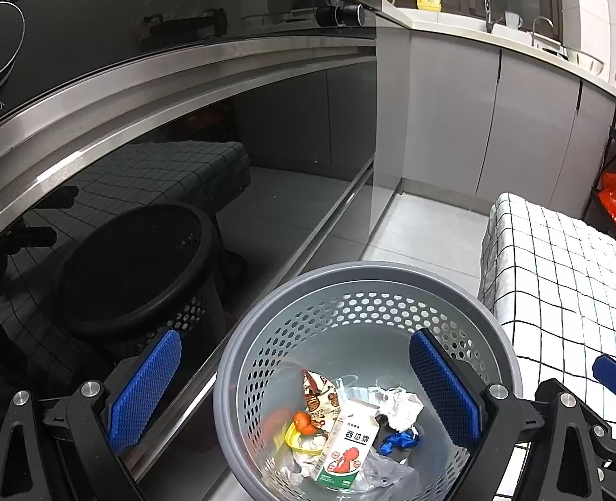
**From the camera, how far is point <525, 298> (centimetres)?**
26.8

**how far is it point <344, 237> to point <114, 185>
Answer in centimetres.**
53.1

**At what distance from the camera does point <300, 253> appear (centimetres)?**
44.7

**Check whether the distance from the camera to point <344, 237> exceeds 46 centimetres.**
yes

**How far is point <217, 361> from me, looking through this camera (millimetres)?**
315

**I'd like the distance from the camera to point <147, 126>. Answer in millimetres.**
154

